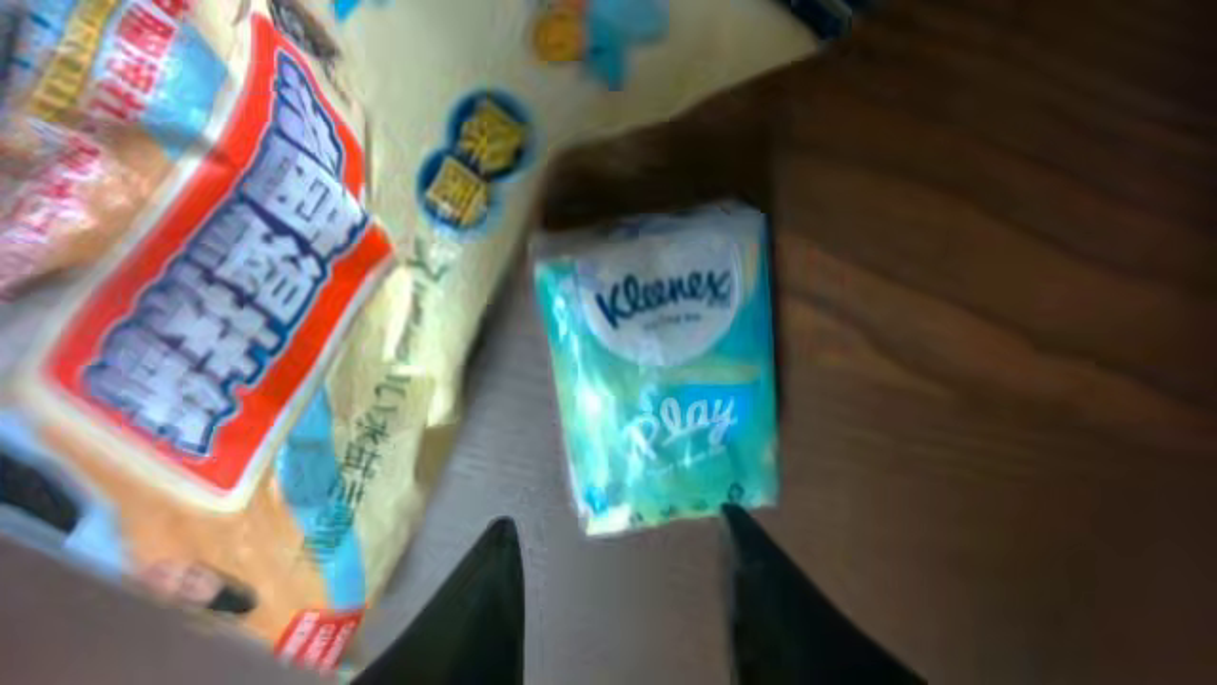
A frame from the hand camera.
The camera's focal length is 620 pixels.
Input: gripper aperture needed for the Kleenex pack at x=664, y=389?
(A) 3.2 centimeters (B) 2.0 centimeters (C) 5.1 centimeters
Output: C
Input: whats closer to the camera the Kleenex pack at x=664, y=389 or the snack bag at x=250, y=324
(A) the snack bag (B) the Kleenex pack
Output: A
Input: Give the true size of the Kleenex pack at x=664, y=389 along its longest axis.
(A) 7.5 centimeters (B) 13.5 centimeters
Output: A
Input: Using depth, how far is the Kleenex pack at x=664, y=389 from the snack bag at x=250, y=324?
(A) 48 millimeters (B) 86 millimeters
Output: B
